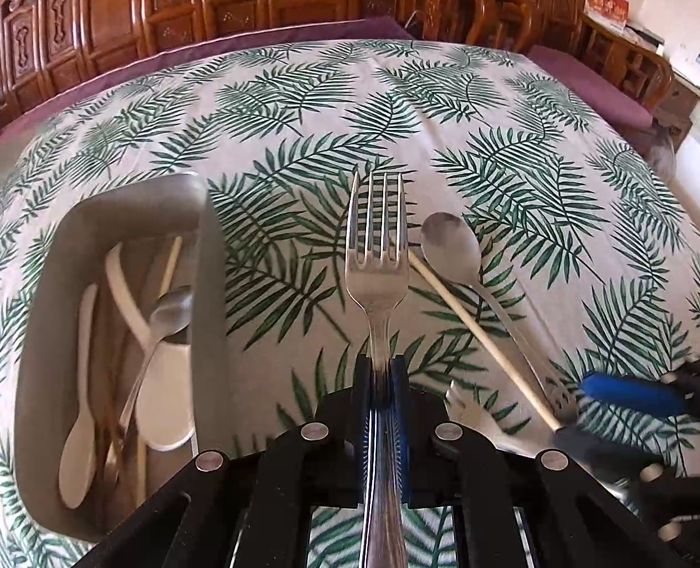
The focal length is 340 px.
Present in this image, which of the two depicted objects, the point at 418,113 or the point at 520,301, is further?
the point at 418,113

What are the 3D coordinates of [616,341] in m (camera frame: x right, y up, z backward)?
(0.193, -0.043, -0.190)

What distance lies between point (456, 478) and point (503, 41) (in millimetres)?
922

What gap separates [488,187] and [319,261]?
16.2cm

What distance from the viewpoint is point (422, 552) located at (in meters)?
0.128

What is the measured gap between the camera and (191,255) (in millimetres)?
219

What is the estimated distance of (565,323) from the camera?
7.85 inches

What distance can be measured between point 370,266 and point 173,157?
0.259 m

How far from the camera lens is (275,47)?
447 millimetres

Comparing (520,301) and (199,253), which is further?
(520,301)

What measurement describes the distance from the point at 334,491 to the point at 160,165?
327mm

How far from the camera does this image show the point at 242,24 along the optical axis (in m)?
0.850

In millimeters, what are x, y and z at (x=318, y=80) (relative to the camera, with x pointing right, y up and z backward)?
(-45, 257, -376)

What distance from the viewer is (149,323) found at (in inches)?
7.00

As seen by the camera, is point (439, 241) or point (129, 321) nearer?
point (129, 321)

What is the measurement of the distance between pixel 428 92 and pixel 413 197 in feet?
0.683

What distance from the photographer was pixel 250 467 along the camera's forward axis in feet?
0.246

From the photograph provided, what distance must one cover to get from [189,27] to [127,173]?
972 millimetres

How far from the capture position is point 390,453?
3.68 inches

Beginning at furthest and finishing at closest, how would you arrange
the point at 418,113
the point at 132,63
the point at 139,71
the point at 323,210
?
1. the point at 132,63
2. the point at 139,71
3. the point at 418,113
4. the point at 323,210

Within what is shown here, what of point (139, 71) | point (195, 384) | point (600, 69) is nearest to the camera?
point (195, 384)

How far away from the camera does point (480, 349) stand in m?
0.190

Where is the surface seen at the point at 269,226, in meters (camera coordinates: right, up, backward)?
(-0.058, 0.041, -0.239)
